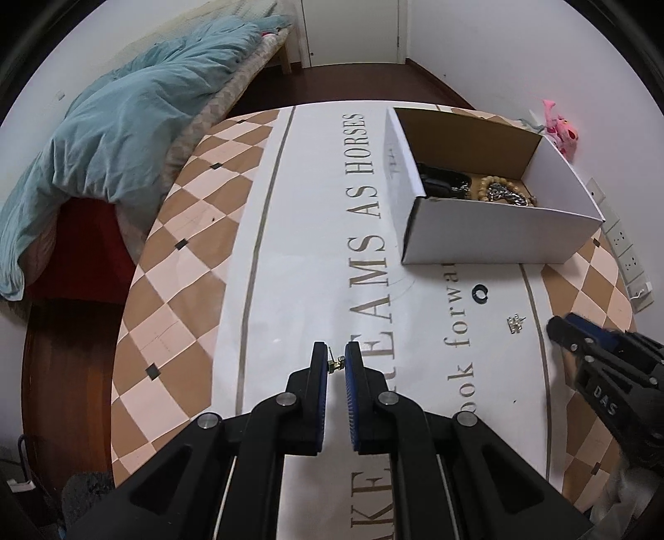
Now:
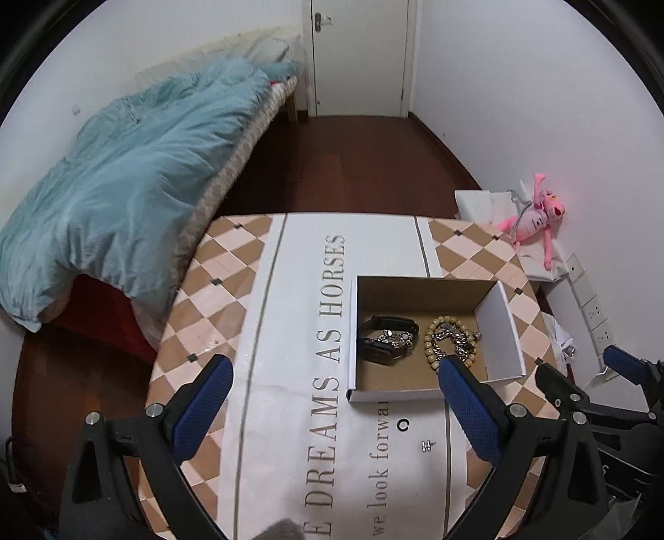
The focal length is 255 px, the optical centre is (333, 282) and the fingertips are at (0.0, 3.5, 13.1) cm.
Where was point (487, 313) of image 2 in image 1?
[539, 172]
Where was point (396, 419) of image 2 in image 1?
[471, 286]
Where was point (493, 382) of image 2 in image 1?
[575, 219]
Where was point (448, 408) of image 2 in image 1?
[527, 278]
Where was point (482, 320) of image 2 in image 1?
[534, 182]
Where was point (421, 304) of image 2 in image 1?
[465, 165]
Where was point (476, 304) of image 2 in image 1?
[523, 168]
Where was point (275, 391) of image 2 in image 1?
[295, 259]
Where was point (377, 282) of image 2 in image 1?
[419, 117]
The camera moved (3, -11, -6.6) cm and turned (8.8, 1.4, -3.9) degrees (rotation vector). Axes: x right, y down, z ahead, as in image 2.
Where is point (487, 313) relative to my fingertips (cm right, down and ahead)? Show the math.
Match in image 1: (539, 172)
Lens distortion: too large to triangulate
Depth ≈ 27.5 cm
Right of the camera ≈ 19.3 cm
Down from the camera ≈ 3.9 cm
From the fingertips = (right, down, depth) - fingertips = (19.3, 3.9, 27.5) - (0.0, 3.5, 13.1) = (19.3, 0.4, 14.4) cm
Would closing now pinch that exact spot? no
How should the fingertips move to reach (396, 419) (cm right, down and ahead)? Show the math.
Match in image 1: (471, 286)
Lens distortion: too large to triangulate
Depth ≈ 23.9 cm
Right of the camera ≈ 6.8 cm
Down from the camera ≈ 14.7 cm
From the fingertips = (right, down, depth) - fingertips = (6.8, 14.7, 23.9) - (0.0, 3.5, 13.1) = (6.8, 11.2, 10.8) cm
Would closing now pinch that exact spot? no
